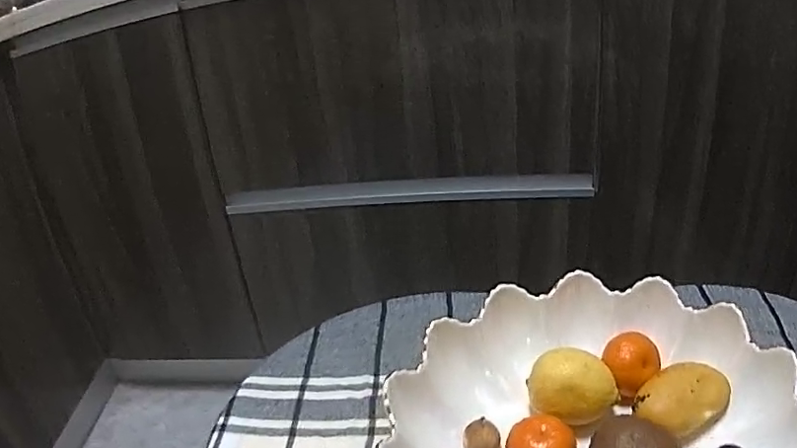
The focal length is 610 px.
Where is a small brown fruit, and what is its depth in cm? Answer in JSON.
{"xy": [480, 440], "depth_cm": 39.9}
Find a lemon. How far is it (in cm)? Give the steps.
Pixel: (569, 384)
Opposite edges: (531, 372), (615, 402)
Size in pixels = √((615 − 531)² + (402 − 372)²) = 89 px
Real size ≈ 6.2 cm
Depth = focal length × real size / size in pixels = 610 × 6.2 / 89 = 42.5 cm
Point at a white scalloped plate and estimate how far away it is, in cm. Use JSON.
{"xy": [463, 381], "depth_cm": 43.6}
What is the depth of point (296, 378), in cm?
49.9
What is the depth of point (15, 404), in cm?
84.7
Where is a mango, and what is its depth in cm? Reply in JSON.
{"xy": [684, 397], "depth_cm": 39.6}
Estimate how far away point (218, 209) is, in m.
0.94
